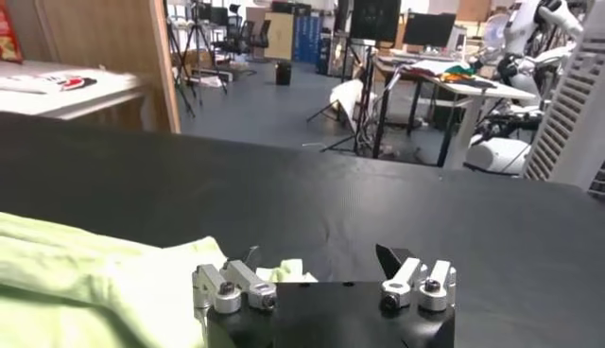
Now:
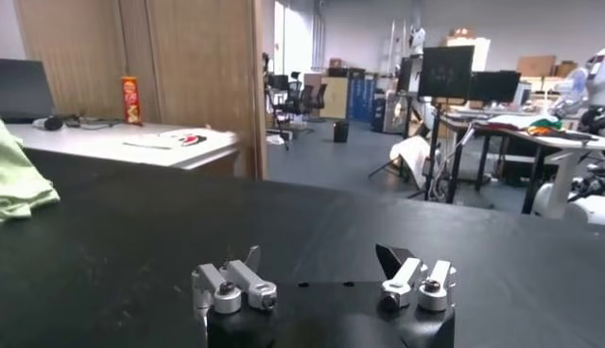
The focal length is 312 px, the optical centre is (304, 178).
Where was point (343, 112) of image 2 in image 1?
[289, 52]
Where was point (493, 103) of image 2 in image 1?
[428, 47]
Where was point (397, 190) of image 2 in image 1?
[335, 134]
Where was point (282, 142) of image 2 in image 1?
[220, 84]
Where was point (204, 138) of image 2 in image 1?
[94, 81]
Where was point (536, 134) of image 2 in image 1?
[447, 81]
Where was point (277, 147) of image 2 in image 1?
[215, 90]
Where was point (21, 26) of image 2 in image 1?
out of view
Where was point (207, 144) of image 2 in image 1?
[96, 88]
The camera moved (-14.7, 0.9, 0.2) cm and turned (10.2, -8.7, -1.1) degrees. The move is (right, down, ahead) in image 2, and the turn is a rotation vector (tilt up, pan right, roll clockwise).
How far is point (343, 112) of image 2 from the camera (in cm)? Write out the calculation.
Match in image 1: (289, 52)
Lens distortion: small
Corrected for the turn = (289, 52) rotated by (-10.2, 8.7, 1.1) degrees = (338, 113)
Shift in x = 338 - 343 = -5 px, too small to triangulate
Estimated depth: about 746.0 cm
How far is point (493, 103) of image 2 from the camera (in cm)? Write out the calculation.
Match in image 1: (428, 47)
Lens distortion: small
Corrected for the turn = (428, 47) rotated by (-10.2, 8.7, 1.1) degrees = (480, 104)
Shift in x = 480 - 493 = -13 px
Pixels from centre = 480 - 304 = 176 px
Depth = (focal length * move right - pixels from centre * move ahead) / shift = (312 * (-14.7) - 176 * 0.2) / (-13) = (-4586.4 - 35.2) / (-13) = -4621.6 / (-13) = 355.5 cm
